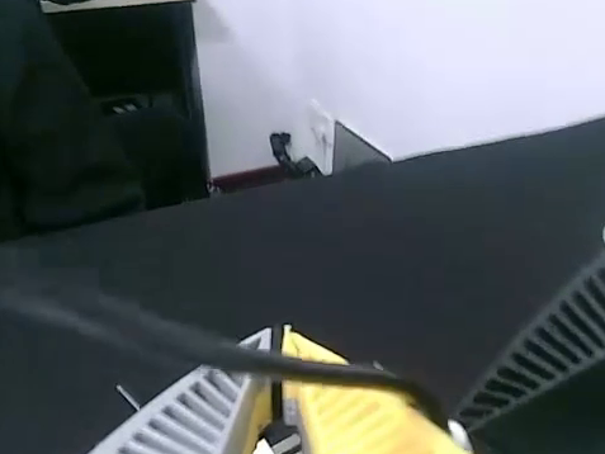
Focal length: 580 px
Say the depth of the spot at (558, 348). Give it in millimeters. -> 107 mm
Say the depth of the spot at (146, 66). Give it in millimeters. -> 1450 mm
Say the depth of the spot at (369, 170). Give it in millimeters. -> 545 mm
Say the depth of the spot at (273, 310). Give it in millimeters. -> 380 mm
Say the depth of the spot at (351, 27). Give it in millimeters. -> 1268 mm
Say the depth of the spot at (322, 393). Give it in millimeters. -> 102 mm
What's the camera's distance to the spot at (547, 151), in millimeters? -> 570 mm
